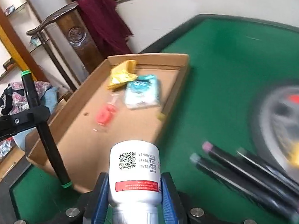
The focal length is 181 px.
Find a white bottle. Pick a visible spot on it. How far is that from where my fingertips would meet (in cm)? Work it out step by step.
Where the fingertips would meet: pixel (135, 183), depth ≈ 12.9 cm
White bottle: pixel (135, 172), depth ≈ 10.1 cm
Forward = object depth - fingertip depth = 10.1 - 12.9 = -2.8 cm
Right of the fingertips ≈ 0.0 cm
Down from the fingertips ≈ -1.5 cm
Straight-line distance = √(forward² + right² + down²) = √((-2.8)² + 0.0² + (-1.5)²) = 3.2 cm
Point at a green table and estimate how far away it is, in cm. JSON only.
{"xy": [230, 73], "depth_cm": 29.0}
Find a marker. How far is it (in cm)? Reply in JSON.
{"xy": [46, 134], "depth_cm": 19.0}
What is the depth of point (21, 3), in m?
1.088
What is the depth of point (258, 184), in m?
0.148
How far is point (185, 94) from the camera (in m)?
0.295
